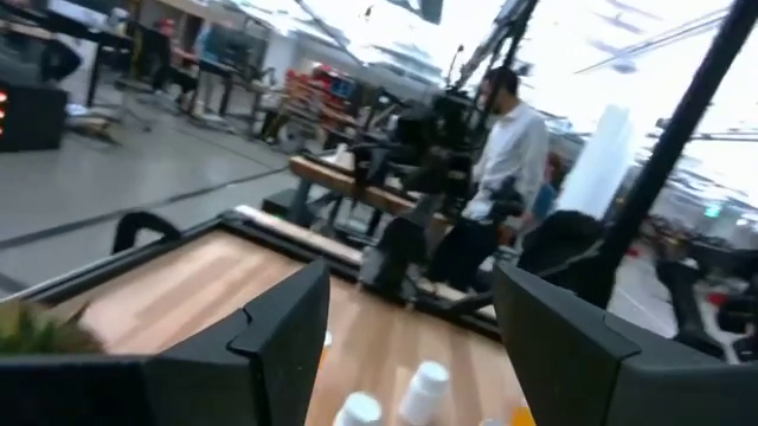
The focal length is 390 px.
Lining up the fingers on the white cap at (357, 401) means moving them 3.5 cm to the left and 24.4 cm down.
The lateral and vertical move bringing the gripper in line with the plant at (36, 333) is 25.6 cm to the left and 11.5 cm down.
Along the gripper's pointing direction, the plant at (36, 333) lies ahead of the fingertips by 12.7 cm.
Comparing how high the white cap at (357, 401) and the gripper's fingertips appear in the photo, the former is lower.
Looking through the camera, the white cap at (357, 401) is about 37.5 cm away.
